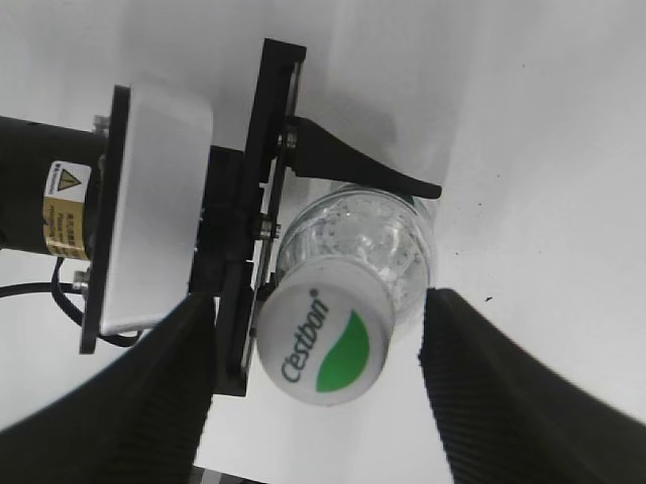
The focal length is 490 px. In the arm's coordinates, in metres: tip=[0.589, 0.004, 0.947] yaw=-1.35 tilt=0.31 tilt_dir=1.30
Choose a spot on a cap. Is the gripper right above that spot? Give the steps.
Cap: pixel (325, 339)
Going straight down, the gripper lands at: (320, 327)
Gap right in the picture ≈ 0.004 m
Gap up in the picture ≈ 0.003 m
Picture right, in the arm's axes = (cos(yaw), sin(yaw)) = (cos(-1.35), sin(-1.35)) = (0.219, -0.976)
Picture up, in the arm's axes = (-sin(yaw), cos(yaw)) = (0.976, 0.219)
Move = gap right × picture right + gap up × picture up = 0.004 × (0.219, -0.976) + 0.003 × (0.976, 0.219) = (0.004, -0.003) m
Goal = tip + move = (0.589, 0.004) + (0.004, -0.003) = (0.593, 0.001) m
Length of the move = √(0.004² + (-0.003)²) = 0.005 m
Lined up (within 0.02 m)? 0.005 < 0.02, so yes
